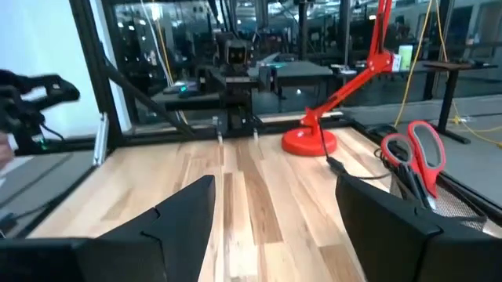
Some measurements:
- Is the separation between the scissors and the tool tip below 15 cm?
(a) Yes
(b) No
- b
